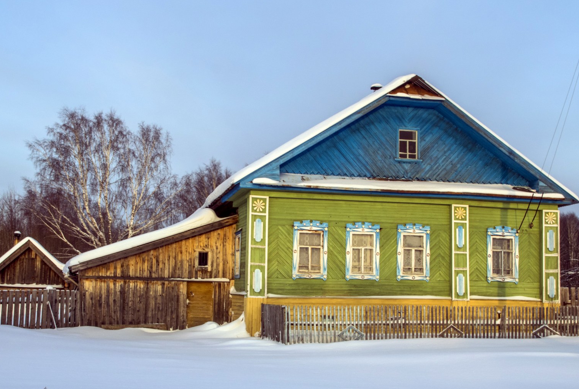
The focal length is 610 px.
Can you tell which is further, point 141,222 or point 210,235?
point 141,222

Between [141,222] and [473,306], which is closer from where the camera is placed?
[473,306]

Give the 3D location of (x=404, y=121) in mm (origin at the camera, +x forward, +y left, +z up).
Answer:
(18575, -3483, 2213)

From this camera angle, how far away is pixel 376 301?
1741 centimetres

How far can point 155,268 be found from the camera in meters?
18.4

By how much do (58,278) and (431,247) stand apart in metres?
13.9

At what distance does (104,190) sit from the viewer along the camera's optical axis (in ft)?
102

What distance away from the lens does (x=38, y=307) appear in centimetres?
1647

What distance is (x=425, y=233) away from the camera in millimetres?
17962

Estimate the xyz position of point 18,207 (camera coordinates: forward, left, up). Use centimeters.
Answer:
(6302, 2811, -135)

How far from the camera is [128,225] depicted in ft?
104

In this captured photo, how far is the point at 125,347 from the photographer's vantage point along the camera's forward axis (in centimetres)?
1287

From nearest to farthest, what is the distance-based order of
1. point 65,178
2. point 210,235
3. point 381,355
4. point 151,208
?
point 381,355, point 210,235, point 65,178, point 151,208

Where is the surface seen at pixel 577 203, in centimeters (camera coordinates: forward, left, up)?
(1899, -893, -29)

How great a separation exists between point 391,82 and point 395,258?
516 cm

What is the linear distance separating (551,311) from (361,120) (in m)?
7.51

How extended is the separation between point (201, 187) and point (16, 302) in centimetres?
3401

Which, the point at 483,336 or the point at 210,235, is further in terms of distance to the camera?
the point at 210,235

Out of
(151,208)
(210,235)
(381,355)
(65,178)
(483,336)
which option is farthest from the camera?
(151,208)

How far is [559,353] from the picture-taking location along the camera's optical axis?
40.5 ft

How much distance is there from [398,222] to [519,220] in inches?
152

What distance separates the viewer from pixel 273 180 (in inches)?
659

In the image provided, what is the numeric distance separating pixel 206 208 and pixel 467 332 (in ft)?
33.7
